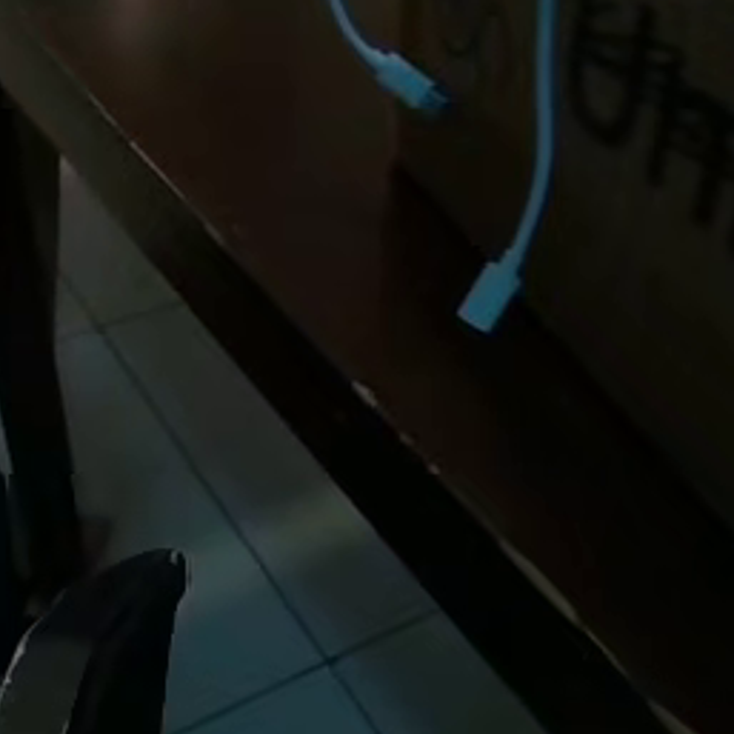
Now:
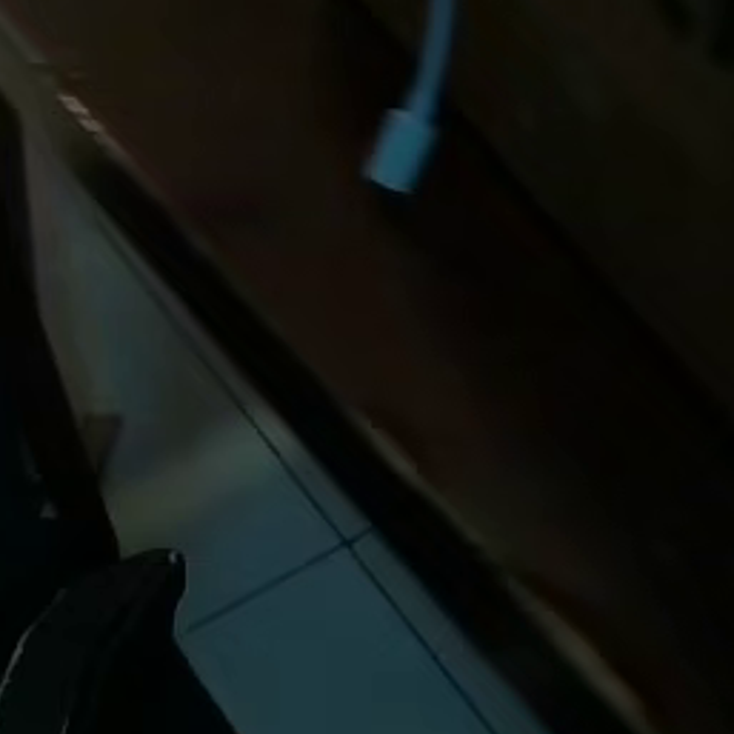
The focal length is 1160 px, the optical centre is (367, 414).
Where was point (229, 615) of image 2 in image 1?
[210, 724]
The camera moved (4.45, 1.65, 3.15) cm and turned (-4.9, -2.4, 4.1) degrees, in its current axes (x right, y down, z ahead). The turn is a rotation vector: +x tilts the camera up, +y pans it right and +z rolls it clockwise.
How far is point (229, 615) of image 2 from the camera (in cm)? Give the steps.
Same point in image 1: (210, 724)
Lens distortion: small
Without the rotation = (210, 724) rotated by (4.9, 2.4, -4.1) degrees = (280, 627)
Disparity in x = 280 − 229 = 51 px
Pixels from centre = 280 − 367 = -87 px
Depth = (focal length × move right − pixels from centre × move ahead) ÷ disparity = (1160 × 4.45 − (-87) × 3.15) ÷ 51 = (5162 − (-274.05)) ÷ 51 = 5436.05 ÷ 51 = 106.6 cm
